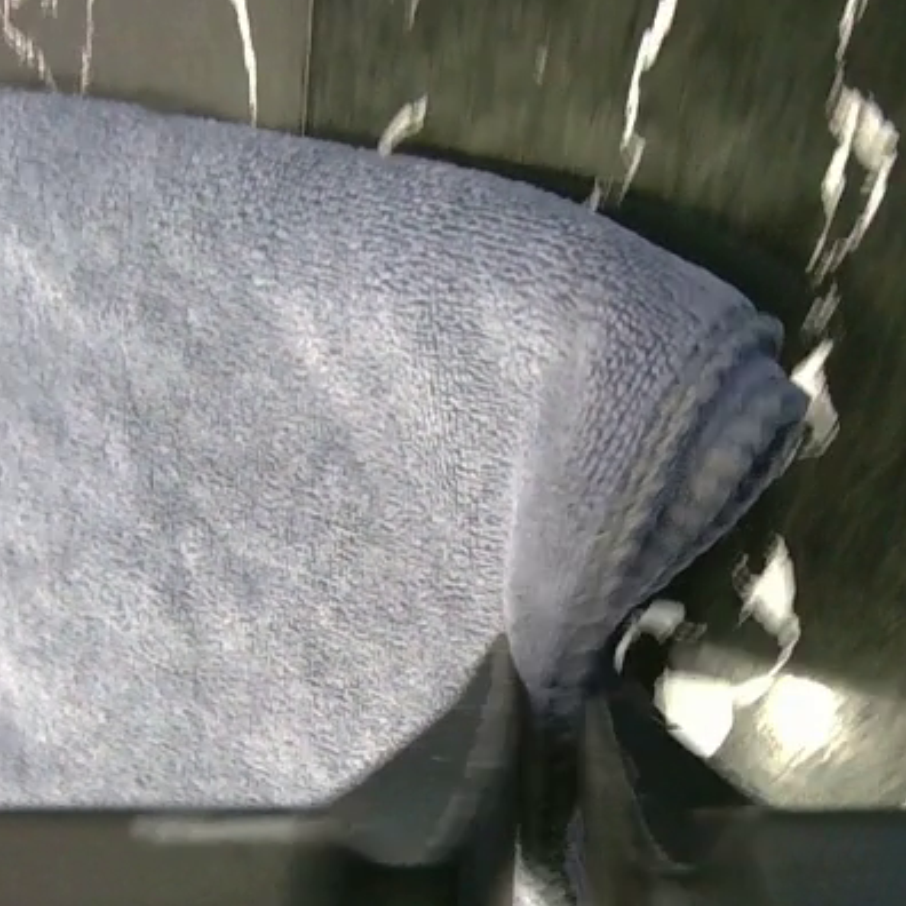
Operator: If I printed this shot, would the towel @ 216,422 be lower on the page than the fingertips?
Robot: No
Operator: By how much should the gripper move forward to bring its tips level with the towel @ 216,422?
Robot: 4.1 centimeters
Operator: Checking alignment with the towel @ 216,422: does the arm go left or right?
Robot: Left
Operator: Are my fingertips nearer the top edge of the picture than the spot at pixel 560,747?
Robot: Yes
